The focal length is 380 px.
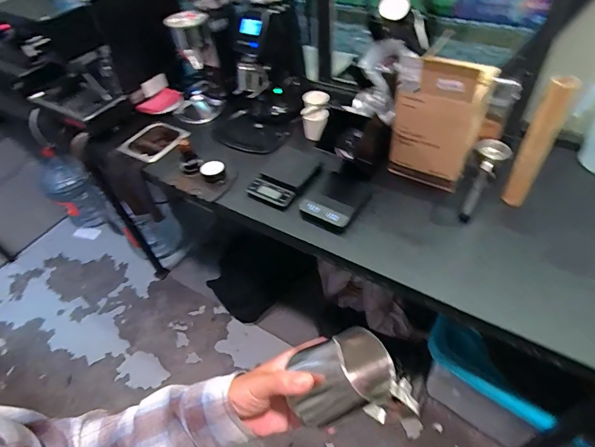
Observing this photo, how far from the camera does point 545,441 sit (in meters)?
0.961

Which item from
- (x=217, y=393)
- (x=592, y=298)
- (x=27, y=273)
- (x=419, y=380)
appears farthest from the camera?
(x=27, y=273)

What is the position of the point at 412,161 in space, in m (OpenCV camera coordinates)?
(0.293, -0.159, 0.967)

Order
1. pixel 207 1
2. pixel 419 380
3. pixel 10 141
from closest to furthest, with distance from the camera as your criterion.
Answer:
pixel 207 1 < pixel 419 380 < pixel 10 141

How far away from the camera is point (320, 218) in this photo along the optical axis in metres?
0.921

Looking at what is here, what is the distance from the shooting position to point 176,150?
1165 mm

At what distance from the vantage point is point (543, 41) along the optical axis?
93.6 cm

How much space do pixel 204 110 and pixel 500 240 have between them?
107.2cm

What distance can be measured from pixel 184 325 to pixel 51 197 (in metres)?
1.000

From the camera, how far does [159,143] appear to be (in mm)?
1248

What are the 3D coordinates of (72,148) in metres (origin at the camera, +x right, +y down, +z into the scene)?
(-0.757, -0.251, 1.270)

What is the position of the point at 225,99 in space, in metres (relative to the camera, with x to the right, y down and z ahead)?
(-0.260, -0.446, 1.366)

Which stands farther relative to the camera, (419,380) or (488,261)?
(419,380)

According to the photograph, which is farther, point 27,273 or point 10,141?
point 27,273

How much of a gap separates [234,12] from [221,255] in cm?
119.0

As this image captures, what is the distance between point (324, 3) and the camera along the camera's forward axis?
1274mm

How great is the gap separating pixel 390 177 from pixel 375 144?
104 millimetres

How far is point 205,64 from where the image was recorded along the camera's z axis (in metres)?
1.289

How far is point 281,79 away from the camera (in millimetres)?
1154

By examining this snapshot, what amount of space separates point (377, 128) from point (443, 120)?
0.147 m

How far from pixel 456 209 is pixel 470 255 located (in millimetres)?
116

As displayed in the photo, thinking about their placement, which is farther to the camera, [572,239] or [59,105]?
[59,105]

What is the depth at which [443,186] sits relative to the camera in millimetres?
985
